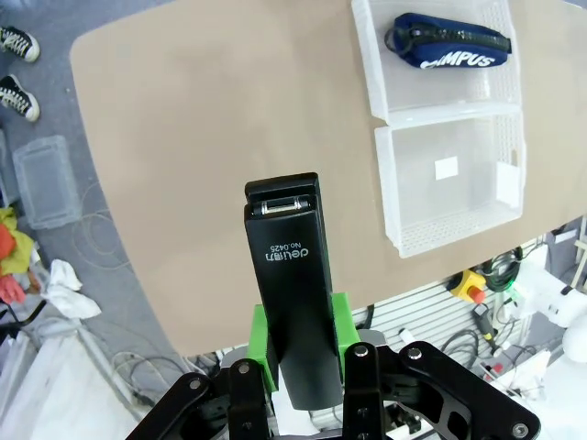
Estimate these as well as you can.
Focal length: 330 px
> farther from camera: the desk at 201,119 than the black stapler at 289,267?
Yes
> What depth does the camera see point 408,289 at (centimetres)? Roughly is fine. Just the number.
64
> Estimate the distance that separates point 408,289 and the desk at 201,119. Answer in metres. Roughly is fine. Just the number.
0.50
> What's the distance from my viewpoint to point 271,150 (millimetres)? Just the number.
493
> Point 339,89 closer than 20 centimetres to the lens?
No
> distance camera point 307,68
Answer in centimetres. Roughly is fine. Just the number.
46
